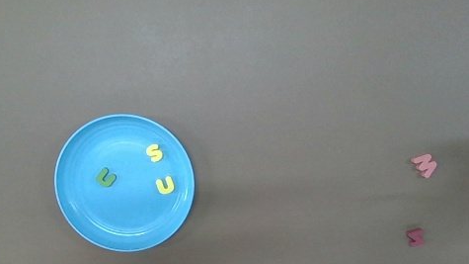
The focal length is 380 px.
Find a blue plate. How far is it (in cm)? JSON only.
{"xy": [124, 174], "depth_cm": 55.5}
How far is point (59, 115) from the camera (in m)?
0.55
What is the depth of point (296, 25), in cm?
51.6
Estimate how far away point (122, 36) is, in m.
0.52
